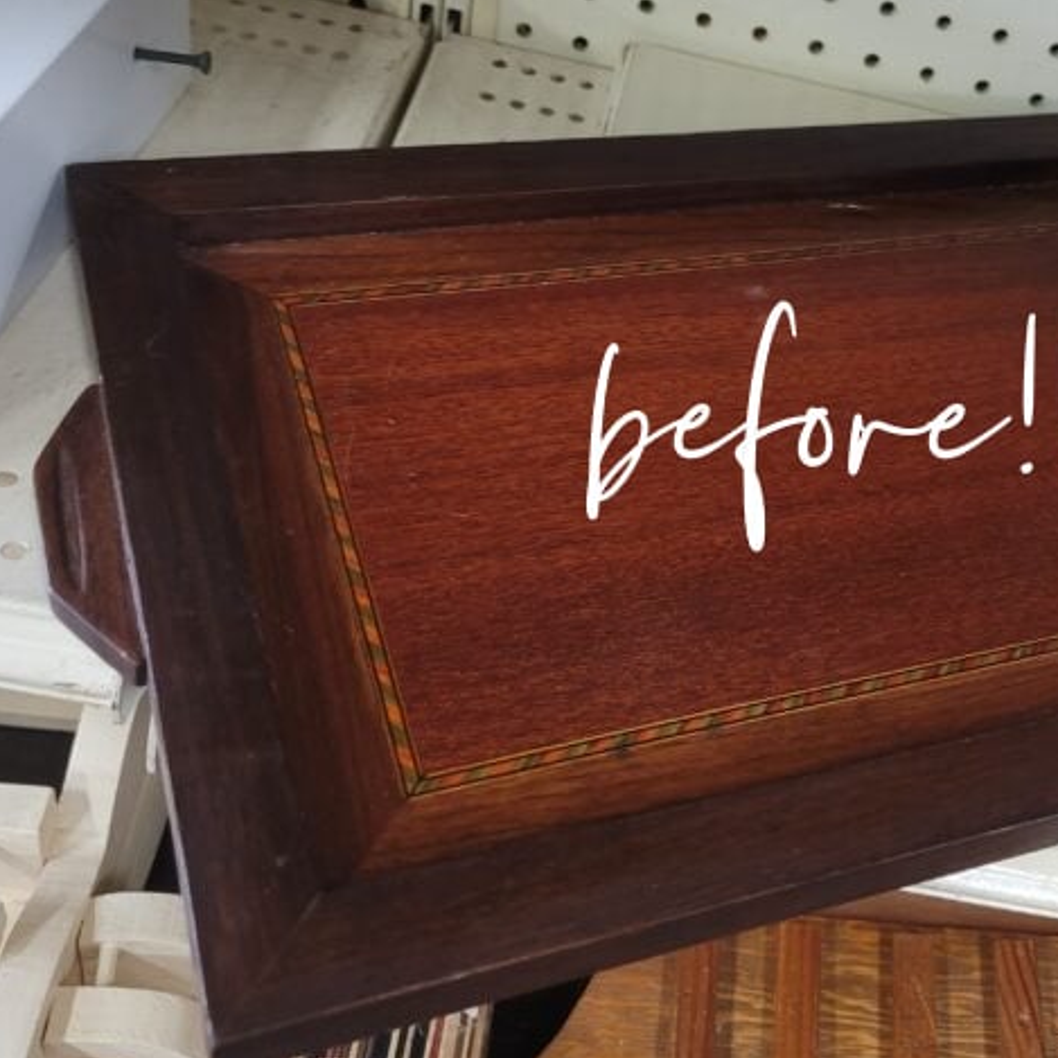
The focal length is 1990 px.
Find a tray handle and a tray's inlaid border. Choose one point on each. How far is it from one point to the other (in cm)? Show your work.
Tray handle: pixel (89, 538), depth ≈ 66.1 cm
Tray's inlaid border: pixel (826, 689), depth ≈ 64.9 cm
Gap across the image ≈ 25.0 cm
Depth gap = 66.1 − 64.9 = 1.2 cm
Total distance = √(gap across the image² + depth gap²) = √(25.0² + 1.2²) = 25.0 cm
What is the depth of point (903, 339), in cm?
77.6
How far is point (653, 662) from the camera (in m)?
0.643
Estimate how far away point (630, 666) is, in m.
0.640
